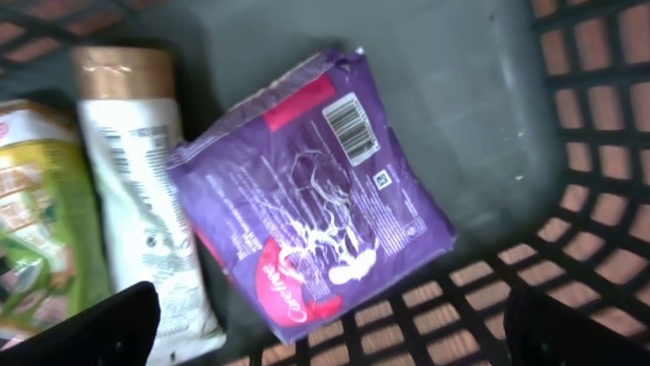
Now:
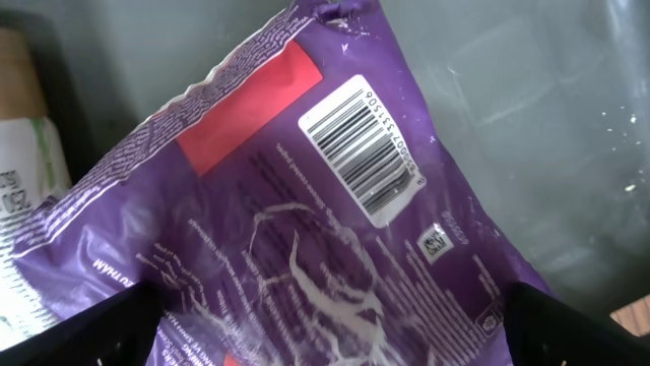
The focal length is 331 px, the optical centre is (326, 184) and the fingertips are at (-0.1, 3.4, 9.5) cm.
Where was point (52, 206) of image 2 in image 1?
[188, 144]
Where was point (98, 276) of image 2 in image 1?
[210, 182]
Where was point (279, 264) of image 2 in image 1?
[306, 180]
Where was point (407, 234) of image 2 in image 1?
[368, 171]
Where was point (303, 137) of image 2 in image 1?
[323, 119]
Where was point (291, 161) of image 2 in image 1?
[317, 129]
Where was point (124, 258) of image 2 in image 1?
[226, 174]
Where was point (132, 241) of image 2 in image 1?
[229, 164]
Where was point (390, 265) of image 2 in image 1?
[357, 185]
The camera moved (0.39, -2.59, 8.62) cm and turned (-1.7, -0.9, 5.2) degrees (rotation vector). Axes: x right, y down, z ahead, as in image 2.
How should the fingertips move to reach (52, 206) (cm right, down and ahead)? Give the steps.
In image 1: (188, 144)
Lens distortion: small
Without the rotation = (188, 144) rotated by (1.7, 0.9, -5.2) degrees = (190, 147)
Disparity in x = 190 - 52 = 138 px
Pixels from centre = 190 - 326 = -136 px
Depth = (focal length * move right - pixels from centre * move ahead) / disparity = (331 * 0.39 - (-136) * 8.62) / 138 = (129.09 - (-1172.32)) / 138 = 1301.41 / 138 = 9.4 cm
Right of the camera = (x - centre x) * depth / focal length = (52 - 326) * 9.4 / 331 = -7.8 cm
Down from the camera = (y - centre y) * depth / focal length = (206 - 184) * 9.4 / 331 = 0.6 cm
From the fingertips = (right, down, depth) - fingertips = (-7.8, 0.6, 9.4) - (-0.1, 3.4, 9.5) = (-7.7, -2.8, -0.1) cm
Would the fingertips close on that exact spot? no
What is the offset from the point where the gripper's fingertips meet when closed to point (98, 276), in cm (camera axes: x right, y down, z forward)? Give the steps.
In image 1: (210, 182)
Lens distortion: small
Without the rotation = (210, 182) rotated by (1.7, 0.9, -5.2) degrees = (216, 182)
Disparity in x = 216 - 98 = 118 px
Pixels from centre = 216 - 326 = -110 px
Depth = (focal length * move right - pixels from centre * move ahead) / disparity = (331 * 0.39 - (-110) * 8.62) / 118 = (129.09 - (-948.2)) / 118 = 1077.29 / 118 = 9.1 cm
Right of the camera = (x - centre x) * depth / focal length = (98 - 326) * 9.1 / 331 = -6.3 cm
Down from the camera = (y - centre y) * depth / focal length = (276 - 184) * 9.1 / 331 = 2.5 cm
From the fingertips = (right, down, depth) - fingertips = (-6.3, 2.5, 9.1) - (-0.1, 3.4, 9.5) = (-6.2, -0.9, -0.4) cm
Would the fingertips close on that exact spot? no
